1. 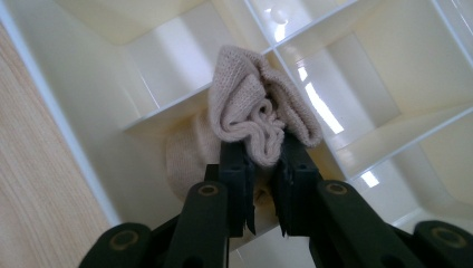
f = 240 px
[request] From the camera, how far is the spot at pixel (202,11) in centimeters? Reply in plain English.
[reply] Along the camera's viewing axis, the spot at pixel (202,11) is 13.9 centimeters out.
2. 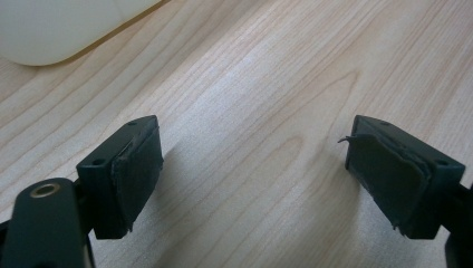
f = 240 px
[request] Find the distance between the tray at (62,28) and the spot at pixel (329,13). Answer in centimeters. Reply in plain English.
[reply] The distance separating the tray at (62,28) and the spot at pixel (329,13) is roughly 14.2 centimeters.
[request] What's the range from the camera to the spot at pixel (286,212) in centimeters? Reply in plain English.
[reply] The camera is separated from the spot at pixel (286,212) by 9.4 centimeters.
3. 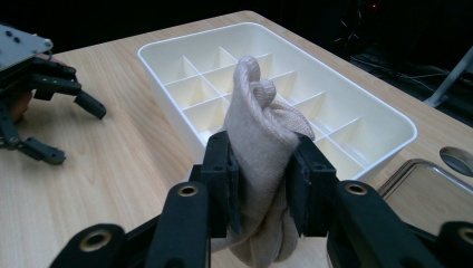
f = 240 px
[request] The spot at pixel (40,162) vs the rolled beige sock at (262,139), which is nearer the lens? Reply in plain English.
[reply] Comparing the spot at pixel (40,162) with the rolled beige sock at (262,139), the nearer to the camera is the rolled beige sock at (262,139).
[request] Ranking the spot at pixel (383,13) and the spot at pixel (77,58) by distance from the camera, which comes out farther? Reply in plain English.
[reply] Between the spot at pixel (383,13) and the spot at pixel (77,58), the object deeper in the scene is the spot at pixel (383,13).
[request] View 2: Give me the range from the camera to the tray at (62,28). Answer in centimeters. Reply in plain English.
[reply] The tray at (62,28) sits 11.5 centimeters from the camera.
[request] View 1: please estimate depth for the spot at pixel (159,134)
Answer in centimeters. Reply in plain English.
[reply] Looking through the camera, the spot at pixel (159,134) is about 11.5 centimeters away.
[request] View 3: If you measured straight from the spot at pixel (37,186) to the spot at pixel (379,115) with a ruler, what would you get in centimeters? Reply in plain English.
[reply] The distance separating the spot at pixel (37,186) and the spot at pixel (379,115) is roughly 38.2 centimeters.
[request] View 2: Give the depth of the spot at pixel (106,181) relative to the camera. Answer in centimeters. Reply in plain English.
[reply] Measured from the camera, the spot at pixel (106,181) is 5.9 centimeters away.
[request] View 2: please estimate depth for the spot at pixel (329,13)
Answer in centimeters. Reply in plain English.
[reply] The range from the camera to the spot at pixel (329,13) is 14.0 centimeters.
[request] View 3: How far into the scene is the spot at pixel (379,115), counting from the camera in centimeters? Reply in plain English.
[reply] The camera sees the spot at pixel (379,115) at a depth of 26.8 centimeters.
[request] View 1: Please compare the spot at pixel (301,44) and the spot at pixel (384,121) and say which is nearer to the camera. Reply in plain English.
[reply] Between the spot at pixel (301,44) and the spot at pixel (384,121), the lens is nearest to the spot at pixel (301,44).
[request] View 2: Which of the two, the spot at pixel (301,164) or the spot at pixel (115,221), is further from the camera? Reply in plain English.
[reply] For the spot at pixel (301,164) versus the spot at pixel (115,221), the deeper object is the spot at pixel (301,164).
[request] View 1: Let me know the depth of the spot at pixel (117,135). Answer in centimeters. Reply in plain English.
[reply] The estimated depth of the spot at pixel (117,135) from the camera is 8.5 centimeters.
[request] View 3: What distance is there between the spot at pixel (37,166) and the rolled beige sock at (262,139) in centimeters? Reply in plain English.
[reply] From the spot at pixel (37,166) to the rolled beige sock at (262,139) it is 30.7 centimeters.
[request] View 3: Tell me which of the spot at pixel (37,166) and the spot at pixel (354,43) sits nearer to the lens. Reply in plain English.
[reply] Of the spot at pixel (37,166) and the spot at pixel (354,43), nearest the camera position is the spot at pixel (37,166).
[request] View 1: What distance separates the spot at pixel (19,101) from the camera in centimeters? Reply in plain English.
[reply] The depth of the spot at pixel (19,101) is 13.8 centimeters.
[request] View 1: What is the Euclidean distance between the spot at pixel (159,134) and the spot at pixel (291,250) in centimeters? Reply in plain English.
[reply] The spot at pixel (159,134) and the spot at pixel (291,250) sit about 9.5 centimeters from each other.
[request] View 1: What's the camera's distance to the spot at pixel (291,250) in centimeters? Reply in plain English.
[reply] The distance from the camera to the spot at pixel (291,250) is 13.4 centimeters.
